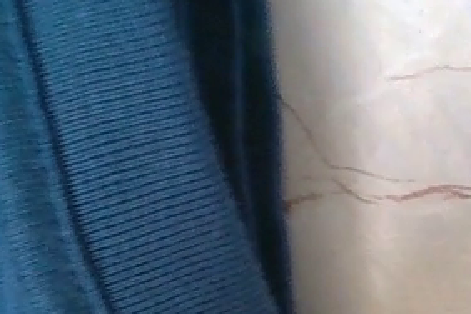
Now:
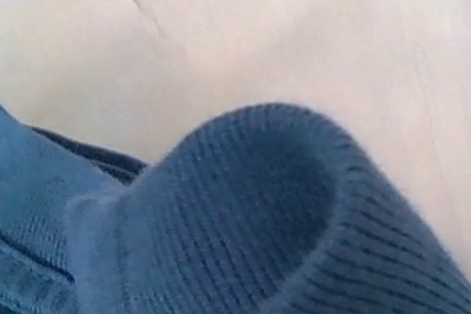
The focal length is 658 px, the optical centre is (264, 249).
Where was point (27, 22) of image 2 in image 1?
out of view
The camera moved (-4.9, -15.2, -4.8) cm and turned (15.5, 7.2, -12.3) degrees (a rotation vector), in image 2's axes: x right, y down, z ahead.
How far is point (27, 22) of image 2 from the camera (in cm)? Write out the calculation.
In image 1: out of view, so can't triangulate
Depth: about 20.2 cm
